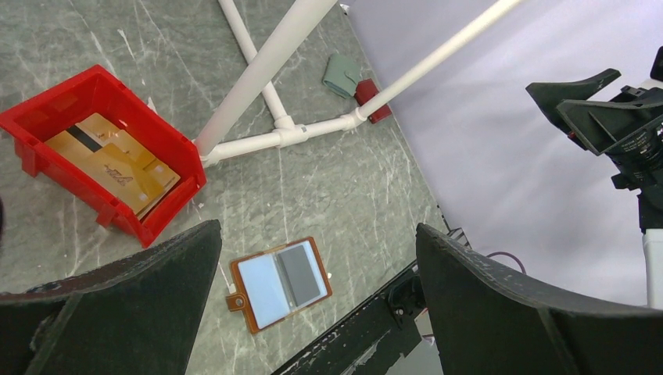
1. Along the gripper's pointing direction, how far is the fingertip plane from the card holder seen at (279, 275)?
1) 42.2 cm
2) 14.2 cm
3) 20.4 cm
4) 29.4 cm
2) 14.2 cm
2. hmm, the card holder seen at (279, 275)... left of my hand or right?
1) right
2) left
2) left
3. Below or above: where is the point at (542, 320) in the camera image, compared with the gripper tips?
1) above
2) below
2) below
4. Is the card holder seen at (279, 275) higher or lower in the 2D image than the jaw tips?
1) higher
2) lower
2) lower
